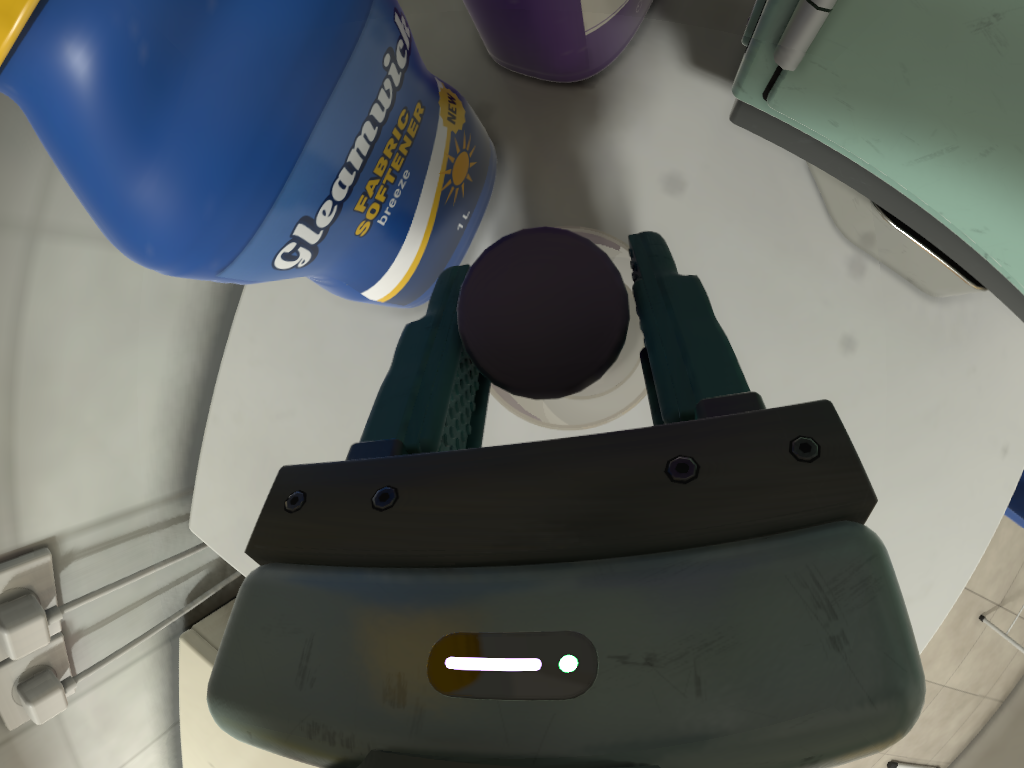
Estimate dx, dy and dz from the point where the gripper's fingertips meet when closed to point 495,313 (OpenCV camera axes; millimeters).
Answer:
(-18, 15, -37)

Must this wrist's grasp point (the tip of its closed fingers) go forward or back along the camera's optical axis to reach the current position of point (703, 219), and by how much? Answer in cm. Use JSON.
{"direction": "forward", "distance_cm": 7.7}

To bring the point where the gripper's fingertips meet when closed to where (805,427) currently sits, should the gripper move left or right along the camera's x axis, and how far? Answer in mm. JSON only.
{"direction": "right", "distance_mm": 27}

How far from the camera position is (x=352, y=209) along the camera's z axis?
0.464ft

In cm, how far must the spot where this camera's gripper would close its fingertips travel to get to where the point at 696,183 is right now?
13.6

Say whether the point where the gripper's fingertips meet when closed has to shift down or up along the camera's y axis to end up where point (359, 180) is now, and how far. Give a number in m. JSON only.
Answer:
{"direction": "up", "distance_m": 0.032}

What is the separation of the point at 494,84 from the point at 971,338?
1.083 ft

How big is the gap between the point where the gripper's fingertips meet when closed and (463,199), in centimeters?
8.9

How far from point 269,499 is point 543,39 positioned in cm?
22.5

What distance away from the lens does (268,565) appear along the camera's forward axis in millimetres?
65

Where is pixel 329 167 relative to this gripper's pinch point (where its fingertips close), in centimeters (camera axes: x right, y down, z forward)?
(-6.5, -2.9, -3.3)

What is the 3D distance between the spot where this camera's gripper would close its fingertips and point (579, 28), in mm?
139

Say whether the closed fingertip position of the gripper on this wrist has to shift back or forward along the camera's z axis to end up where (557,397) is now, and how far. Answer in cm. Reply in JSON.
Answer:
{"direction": "back", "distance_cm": 3.8}

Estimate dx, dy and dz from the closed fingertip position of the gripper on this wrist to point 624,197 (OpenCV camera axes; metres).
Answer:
(0.045, -0.067, 0.085)

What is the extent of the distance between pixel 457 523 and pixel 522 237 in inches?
2.83

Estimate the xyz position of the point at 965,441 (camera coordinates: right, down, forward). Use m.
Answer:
(0.281, 0.036, 0.199)

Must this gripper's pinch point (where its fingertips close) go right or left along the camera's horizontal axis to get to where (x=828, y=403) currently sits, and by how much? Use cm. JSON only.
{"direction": "right", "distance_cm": 3.3}

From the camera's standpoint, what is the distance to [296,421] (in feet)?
0.939

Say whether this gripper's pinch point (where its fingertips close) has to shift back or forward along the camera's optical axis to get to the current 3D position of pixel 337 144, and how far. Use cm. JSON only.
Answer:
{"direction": "back", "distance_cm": 3.5}

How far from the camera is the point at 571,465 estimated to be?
6.5 cm
